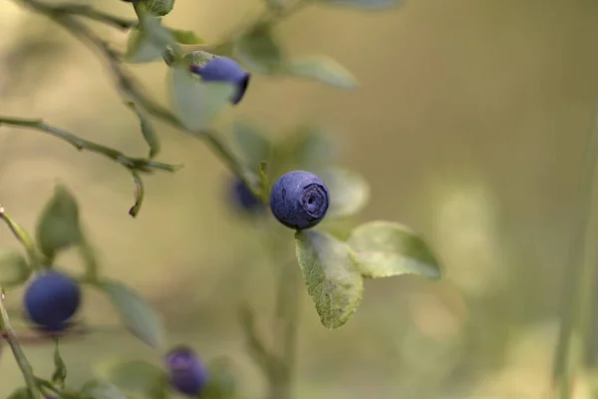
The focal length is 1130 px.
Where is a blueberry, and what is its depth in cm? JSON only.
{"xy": [52, 300], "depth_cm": 15.8}
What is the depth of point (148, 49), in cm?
12.6
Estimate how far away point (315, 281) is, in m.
0.133
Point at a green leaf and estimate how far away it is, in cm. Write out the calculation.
Location: (329, 276)
Edges: (312, 230), (346, 321)
Span in pixels = sqrt((346 - 312)**2 + (321 - 230)**2) = 97 px
Actual span ~ 1.1 cm
Distance = focal length * actual span / span in pixels = 1130 * 1.1 / 97 = 12.8 cm
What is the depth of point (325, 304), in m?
0.132
